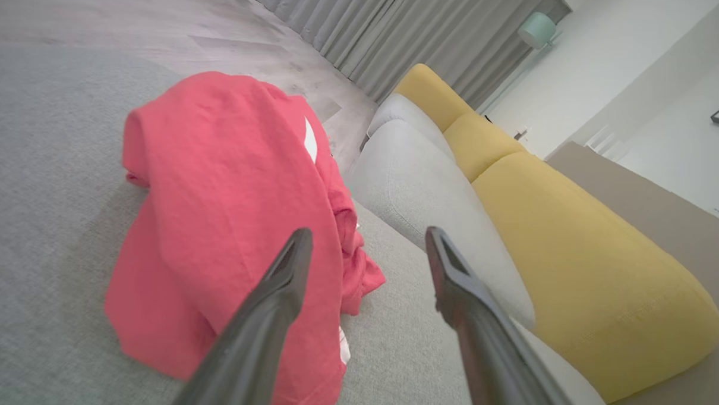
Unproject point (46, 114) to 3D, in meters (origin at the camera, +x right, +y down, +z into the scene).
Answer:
(-0.230, -0.065, 0.208)

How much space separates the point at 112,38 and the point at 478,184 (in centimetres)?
168.0

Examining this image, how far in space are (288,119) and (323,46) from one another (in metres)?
3.606

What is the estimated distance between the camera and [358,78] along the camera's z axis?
344.6 cm

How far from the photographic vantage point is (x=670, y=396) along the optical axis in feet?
2.158

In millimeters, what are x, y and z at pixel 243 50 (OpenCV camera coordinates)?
(-684, -898, 1741)

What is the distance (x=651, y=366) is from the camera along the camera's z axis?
65.2 cm

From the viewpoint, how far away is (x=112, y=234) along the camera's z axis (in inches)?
6.80

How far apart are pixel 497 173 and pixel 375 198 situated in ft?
3.558

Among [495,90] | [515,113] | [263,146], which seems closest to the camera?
[263,146]

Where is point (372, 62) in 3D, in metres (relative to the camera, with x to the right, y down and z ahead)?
(0.154, -1.598, 3.368)

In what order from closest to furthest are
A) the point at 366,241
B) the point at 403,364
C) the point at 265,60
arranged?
the point at 403,364
the point at 366,241
the point at 265,60

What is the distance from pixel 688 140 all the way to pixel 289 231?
205.9 cm

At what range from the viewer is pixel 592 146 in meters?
1.589

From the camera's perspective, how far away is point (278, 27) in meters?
2.847

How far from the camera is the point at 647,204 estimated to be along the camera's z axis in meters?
1.055

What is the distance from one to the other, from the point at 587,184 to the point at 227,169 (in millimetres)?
1706

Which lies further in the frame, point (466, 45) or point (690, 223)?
point (466, 45)

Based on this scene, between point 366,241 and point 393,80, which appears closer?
point 366,241

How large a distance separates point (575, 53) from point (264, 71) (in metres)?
2.414

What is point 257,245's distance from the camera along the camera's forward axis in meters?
0.143

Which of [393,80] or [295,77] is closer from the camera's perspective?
[295,77]

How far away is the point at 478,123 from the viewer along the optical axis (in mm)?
2157
